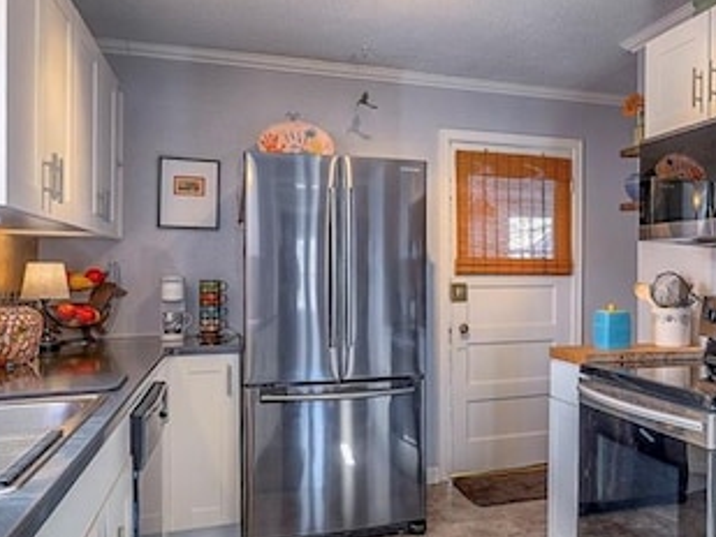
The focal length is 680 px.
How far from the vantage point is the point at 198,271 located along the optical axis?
151 inches

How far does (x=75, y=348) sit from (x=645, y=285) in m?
2.50

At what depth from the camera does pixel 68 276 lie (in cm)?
352

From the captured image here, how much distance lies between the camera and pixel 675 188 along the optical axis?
224cm

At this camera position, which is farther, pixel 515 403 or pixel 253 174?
pixel 515 403

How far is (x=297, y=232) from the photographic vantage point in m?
3.17

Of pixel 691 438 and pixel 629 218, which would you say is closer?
pixel 691 438

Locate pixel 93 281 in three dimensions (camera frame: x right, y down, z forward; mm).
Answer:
(-1220, 67, 3554)

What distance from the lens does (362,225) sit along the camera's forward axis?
321cm

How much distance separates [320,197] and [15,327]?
1.27m

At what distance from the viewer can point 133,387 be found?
6.98 feet

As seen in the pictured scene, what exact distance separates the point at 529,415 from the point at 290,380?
177 cm

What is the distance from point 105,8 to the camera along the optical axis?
328 cm

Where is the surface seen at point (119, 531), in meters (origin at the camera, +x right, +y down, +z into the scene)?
(-0.58, 0.66, 1.83)

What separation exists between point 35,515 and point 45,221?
1584mm

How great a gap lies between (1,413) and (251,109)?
2.39 metres

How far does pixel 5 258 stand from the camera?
3270 millimetres

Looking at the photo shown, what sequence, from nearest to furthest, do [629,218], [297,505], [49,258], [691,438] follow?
[691,438] → [297,505] → [49,258] → [629,218]

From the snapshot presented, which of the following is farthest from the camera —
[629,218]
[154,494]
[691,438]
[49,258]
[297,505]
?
[629,218]

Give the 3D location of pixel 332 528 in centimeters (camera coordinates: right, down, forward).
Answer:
(-10, 120, 317)

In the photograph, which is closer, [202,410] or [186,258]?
[202,410]

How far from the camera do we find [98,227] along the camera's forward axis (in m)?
3.14

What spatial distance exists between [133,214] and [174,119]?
544mm
